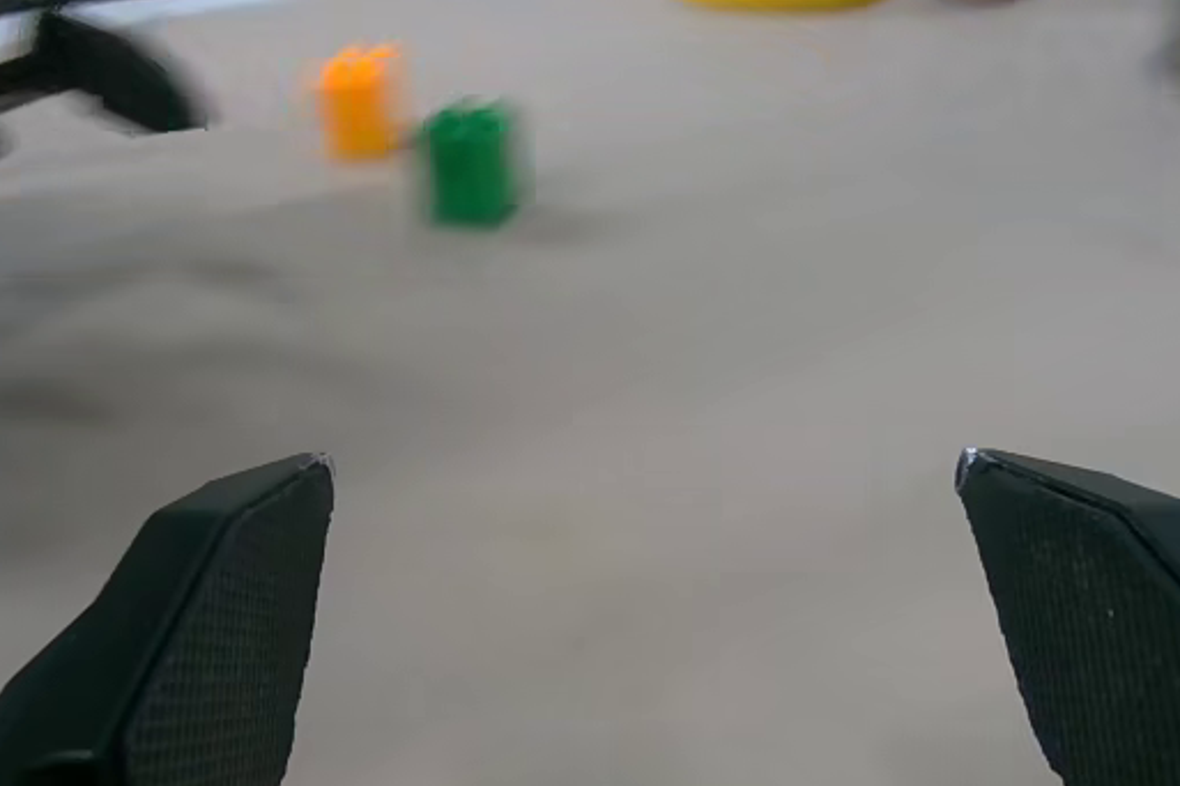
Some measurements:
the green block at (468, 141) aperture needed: 1.4 inches
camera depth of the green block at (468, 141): 13.0 inches
